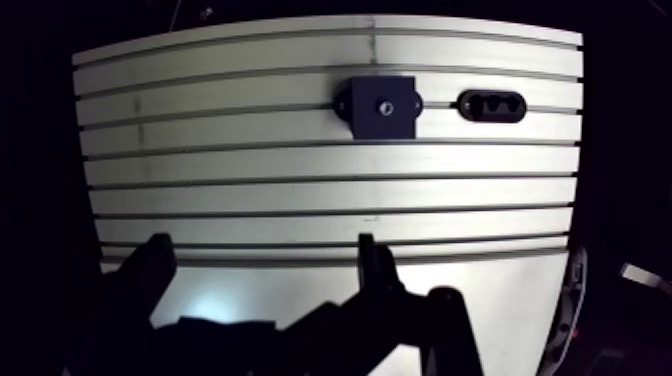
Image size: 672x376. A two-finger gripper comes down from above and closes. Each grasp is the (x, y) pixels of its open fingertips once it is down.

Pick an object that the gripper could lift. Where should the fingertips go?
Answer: [[493, 85], [495, 129]]

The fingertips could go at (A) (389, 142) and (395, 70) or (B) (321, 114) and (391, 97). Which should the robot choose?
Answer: A

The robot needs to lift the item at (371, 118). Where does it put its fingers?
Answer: [[345, 106], [418, 107]]

